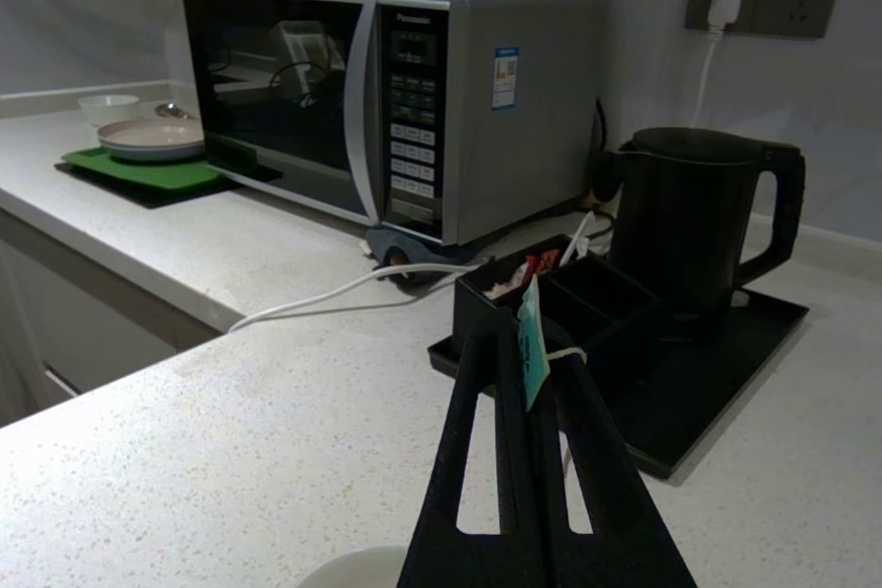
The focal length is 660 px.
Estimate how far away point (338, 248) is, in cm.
81.1
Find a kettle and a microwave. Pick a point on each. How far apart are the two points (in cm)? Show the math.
Kettle: pixel (684, 169), depth ≈ 56.3 cm
Microwave: pixel (396, 109), depth ≈ 70.7 cm
Offset across the image ≈ 28.6 cm
Depth offset = 70.7 - 56.3 = 14.4 cm
Total distance = √(offset across the image² + depth offset²) = √(28.6² + 14.4²) = 32.0 cm
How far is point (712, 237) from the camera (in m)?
0.596
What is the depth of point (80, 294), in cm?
100.1
